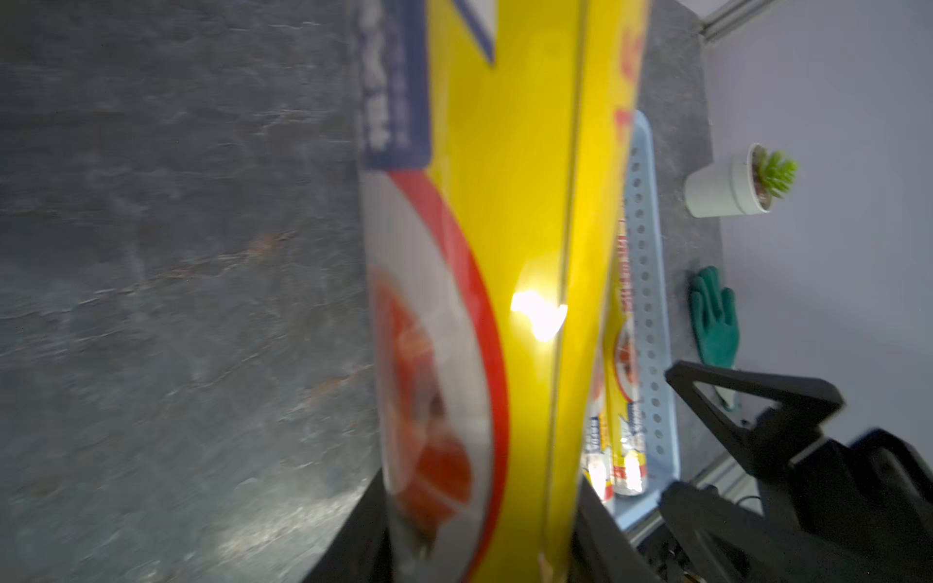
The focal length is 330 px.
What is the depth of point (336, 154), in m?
0.25
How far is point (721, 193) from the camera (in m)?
0.47
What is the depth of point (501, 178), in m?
0.05
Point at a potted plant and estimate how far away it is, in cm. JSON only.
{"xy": [736, 187], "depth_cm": 44.8}
